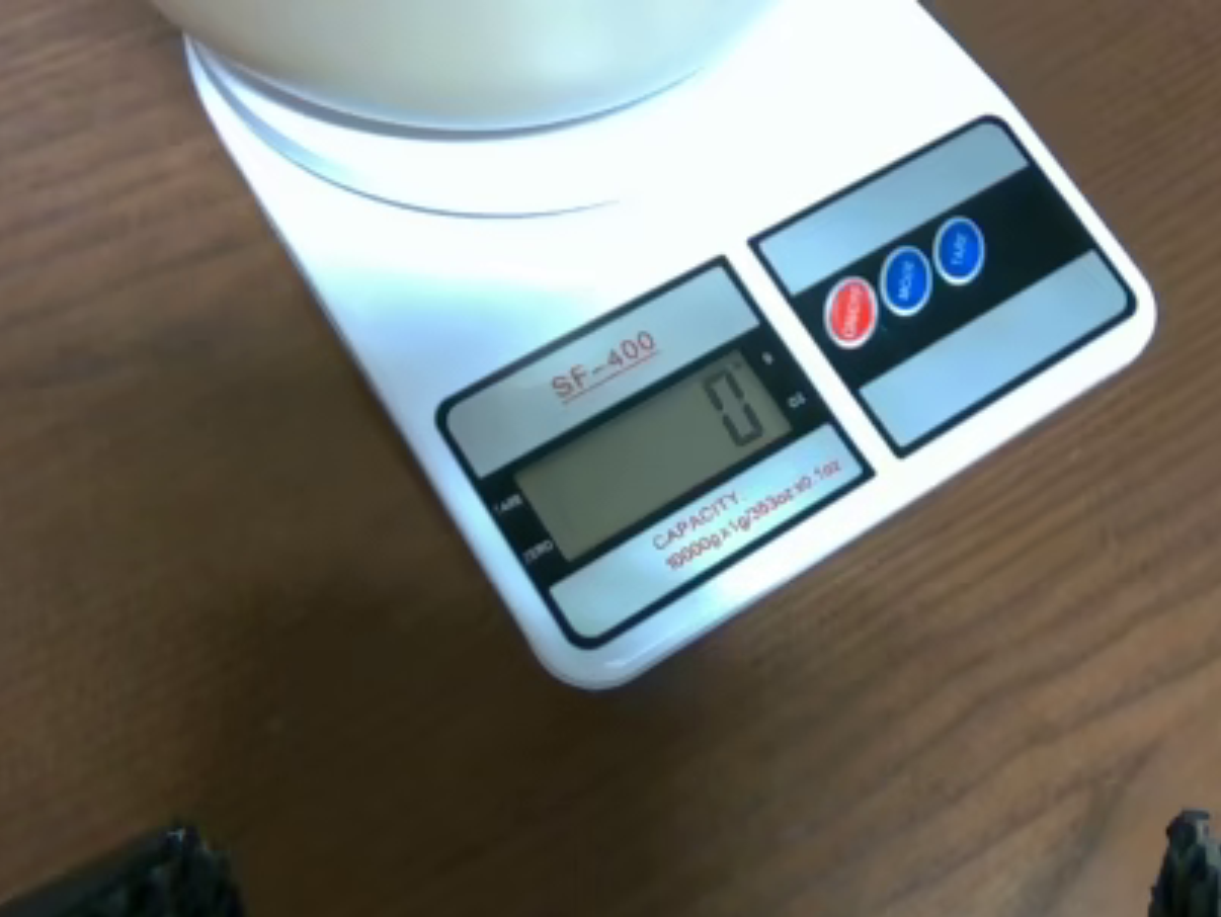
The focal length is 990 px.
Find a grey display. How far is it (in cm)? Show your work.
Location: (697, 429)
Edge pixels: (540, 519), (763, 388)
Size in the image = sqrt((763 - 540)^2 + (519 - 388)^2) = 259 px
Physical size ≈ 5.1 cm
Distance from the camera = focal length * physical size / size in the image = 990 * 5.1 / 259 = 19.5 cm
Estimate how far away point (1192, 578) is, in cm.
20.5
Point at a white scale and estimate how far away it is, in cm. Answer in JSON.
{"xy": [687, 365], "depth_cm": 19.5}
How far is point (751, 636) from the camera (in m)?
0.196
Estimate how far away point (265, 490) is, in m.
0.202
